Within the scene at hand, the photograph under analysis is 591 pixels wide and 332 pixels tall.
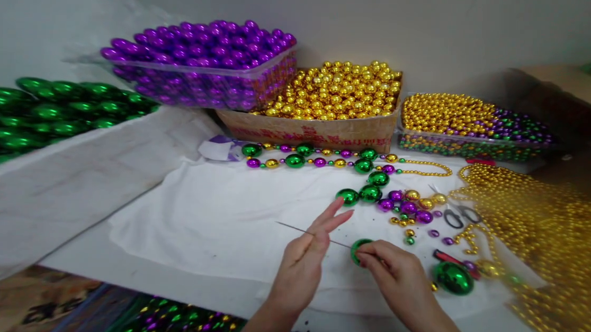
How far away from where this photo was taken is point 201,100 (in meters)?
0.497

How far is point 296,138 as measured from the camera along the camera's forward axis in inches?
21.80

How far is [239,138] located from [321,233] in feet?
1.941

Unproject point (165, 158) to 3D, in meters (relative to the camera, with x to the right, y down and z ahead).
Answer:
(-0.334, -0.028, 0.596)

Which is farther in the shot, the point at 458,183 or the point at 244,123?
the point at 244,123

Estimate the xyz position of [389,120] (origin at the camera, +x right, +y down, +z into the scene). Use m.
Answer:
(0.224, -0.148, 0.364)

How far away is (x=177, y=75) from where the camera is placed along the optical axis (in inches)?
17.12

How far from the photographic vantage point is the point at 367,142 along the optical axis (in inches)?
17.96

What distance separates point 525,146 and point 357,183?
18.54 inches

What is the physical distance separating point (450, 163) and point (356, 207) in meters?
0.350

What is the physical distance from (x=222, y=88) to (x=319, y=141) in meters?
0.276

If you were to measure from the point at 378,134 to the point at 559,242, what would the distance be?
0.452 metres

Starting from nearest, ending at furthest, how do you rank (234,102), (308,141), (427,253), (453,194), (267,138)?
(427,253) → (453,194) → (234,102) → (308,141) → (267,138)

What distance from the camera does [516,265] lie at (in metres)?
0.202

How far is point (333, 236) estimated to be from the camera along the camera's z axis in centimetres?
37.0

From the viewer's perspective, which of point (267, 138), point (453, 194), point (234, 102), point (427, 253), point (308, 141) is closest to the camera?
point (427, 253)

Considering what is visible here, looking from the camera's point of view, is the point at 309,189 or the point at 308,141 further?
the point at 308,141

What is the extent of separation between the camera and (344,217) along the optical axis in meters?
0.207

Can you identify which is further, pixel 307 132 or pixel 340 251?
pixel 307 132

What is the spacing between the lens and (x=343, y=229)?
1.216ft

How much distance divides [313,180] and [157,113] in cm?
45.7

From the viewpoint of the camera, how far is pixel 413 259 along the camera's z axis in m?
0.184

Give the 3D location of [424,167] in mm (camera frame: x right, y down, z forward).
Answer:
(376, 8, 419)
